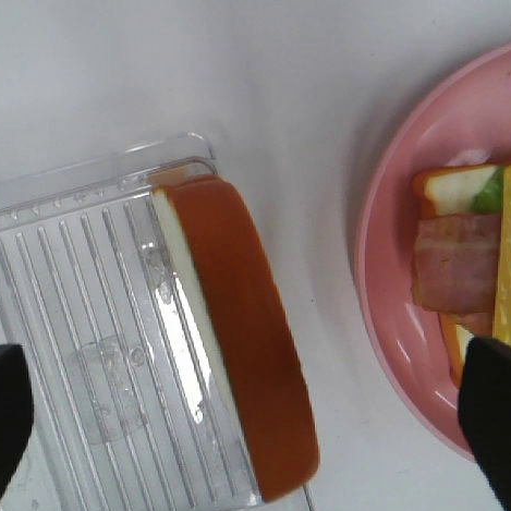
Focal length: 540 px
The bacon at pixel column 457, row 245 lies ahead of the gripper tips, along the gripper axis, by 4.8 in.
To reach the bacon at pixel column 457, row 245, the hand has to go right.
